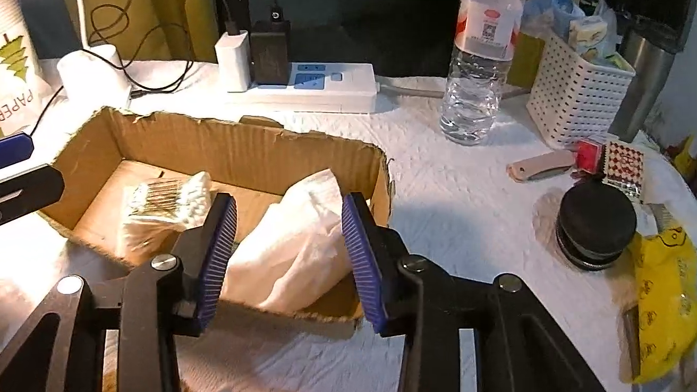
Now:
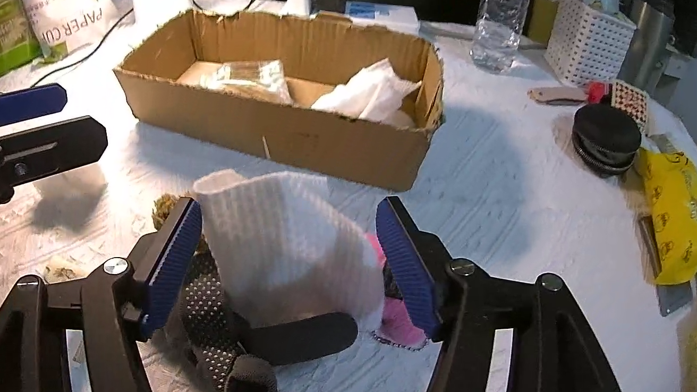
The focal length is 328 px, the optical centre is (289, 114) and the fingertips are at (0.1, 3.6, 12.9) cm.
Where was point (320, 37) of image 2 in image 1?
[247, 144]
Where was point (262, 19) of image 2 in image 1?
[180, 123]
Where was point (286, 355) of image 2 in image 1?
out of view
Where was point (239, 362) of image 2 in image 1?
out of view
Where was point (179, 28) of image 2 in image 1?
[95, 133]
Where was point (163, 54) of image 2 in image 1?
[81, 167]
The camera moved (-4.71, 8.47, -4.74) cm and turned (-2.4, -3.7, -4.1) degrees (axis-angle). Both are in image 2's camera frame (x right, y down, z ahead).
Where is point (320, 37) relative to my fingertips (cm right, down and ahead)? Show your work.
In image 1: (247, 144)
Lens distortion: small
Corrected for the turn = (247, 144) rotated by (2.4, 3.7, 4.1) degrees = (267, 128)
Disparity in y = 128 - 37 = 91 px
Pixels from centre = 128 - 114 = 14 px
Depth = (focal length · move down - pixels from centre · move ahead) / disparity = (328 · 8.47 - 14 · (-4.74)) / 91 = (2778.16 - (-66.36)) / 91 = 2844.52 / 91 = 31.3 cm
Right of the camera ≈ 3.0 cm
Down from the camera ≈ -7.5 cm
Offset = (right, down, depth) - fingertips = (3.0, -7.5, 31.3) - (0.1, 3.6, 12.9) = (2.9, -11.1, 18.4) cm
If I closed now, would that point be between the fingertips? no
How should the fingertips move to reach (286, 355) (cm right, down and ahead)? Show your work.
In image 1: out of view, so can't triangulate
Depth ≈ 12.8 cm
Right of the camera ≈ -0.2 cm
Down from the camera ≈ 11.7 cm
Offset = (right, down, depth) - fingertips = (-0.2, 11.7, 12.8) - (0.1, 3.6, 12.9) = (-0.3, 8.1, -0.1) cm
If I closed now, would that point be between the fingertips? no
